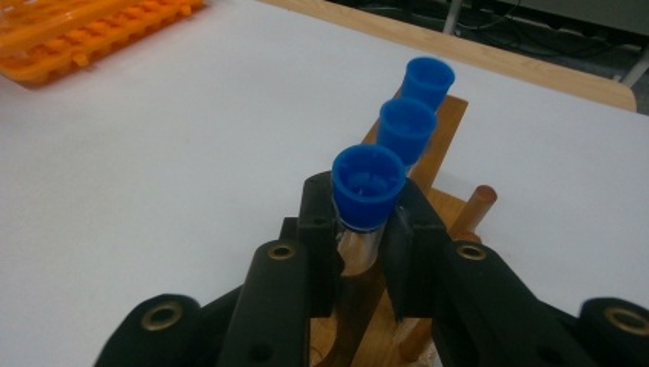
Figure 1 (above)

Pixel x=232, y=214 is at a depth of 9 in.
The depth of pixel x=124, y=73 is 13 in.
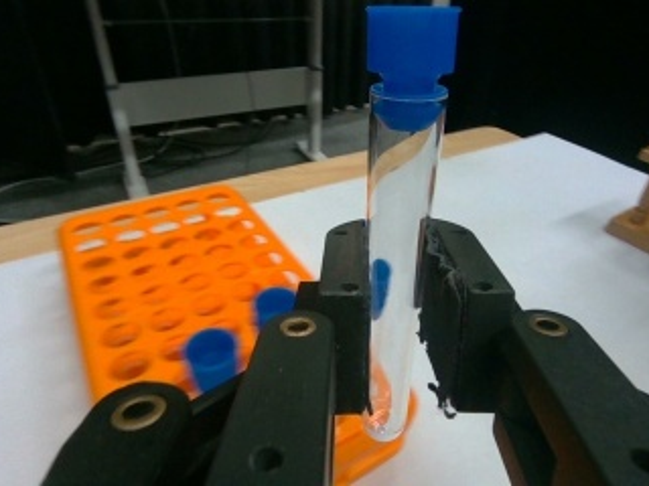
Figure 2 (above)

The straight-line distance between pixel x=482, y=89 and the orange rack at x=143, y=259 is 54 in.
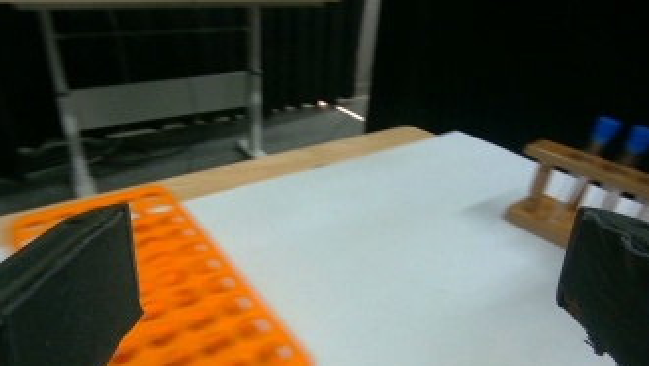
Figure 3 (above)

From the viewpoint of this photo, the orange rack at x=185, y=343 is 9 in away.
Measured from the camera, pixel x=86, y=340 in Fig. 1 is 7 in away.
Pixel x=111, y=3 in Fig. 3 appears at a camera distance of 42 in.
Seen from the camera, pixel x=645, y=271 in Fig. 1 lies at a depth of 8 in.
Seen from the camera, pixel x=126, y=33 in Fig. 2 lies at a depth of 65 in.
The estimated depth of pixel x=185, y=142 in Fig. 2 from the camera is 81 in.
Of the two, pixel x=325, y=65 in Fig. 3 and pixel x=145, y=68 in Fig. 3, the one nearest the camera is pixel x=145, y=68 in Fig. 3.
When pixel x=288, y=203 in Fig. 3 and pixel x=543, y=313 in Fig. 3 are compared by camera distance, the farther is pixel x=288, y=203 in Fig. 3.
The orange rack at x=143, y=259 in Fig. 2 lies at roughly 11 in from the camera.
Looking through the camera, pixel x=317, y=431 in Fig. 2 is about 2 in away.
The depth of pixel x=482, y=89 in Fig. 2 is 55 in.
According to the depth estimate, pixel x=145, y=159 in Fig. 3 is 75 in from the camera.
